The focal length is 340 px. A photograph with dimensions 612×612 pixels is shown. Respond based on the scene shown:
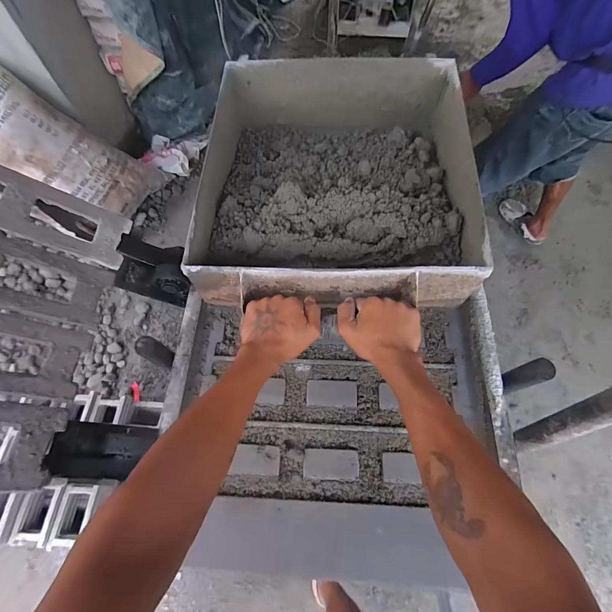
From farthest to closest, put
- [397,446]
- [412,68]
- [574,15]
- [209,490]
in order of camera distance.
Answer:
[574,15] > [412,68] > [397,446] > [209,490]

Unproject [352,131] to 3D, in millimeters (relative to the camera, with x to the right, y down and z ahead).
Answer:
(107, -404, 781)

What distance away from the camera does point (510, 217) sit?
1.738m

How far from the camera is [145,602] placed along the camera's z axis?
23.8 centimetres

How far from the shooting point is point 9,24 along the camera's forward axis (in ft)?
4.566

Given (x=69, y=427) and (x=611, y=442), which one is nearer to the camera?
(x=69, y=427)

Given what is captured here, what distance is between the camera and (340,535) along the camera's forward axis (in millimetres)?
1232

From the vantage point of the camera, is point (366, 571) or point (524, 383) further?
point (366, 571)

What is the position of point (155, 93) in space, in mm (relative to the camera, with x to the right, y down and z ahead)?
(-870, -1230, 1958)

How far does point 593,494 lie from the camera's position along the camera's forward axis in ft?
3.952

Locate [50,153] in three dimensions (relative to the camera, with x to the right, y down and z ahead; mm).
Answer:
(-1056, -631, 1396)

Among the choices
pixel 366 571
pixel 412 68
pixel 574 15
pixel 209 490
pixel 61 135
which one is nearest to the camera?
pixel 209 490

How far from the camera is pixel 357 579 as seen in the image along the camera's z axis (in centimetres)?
116.2

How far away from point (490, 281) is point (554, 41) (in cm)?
98.9

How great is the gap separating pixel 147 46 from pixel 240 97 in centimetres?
132.4

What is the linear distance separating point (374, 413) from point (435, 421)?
0.171 metres

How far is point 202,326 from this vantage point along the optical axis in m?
0.596

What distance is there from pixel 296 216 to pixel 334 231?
79mm

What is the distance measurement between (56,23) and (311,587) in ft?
8.556

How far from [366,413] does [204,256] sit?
1.208 ft

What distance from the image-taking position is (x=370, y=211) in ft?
1.911

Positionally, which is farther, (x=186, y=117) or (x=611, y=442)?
(x=186, y=117)

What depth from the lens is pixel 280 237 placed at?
0.581 m
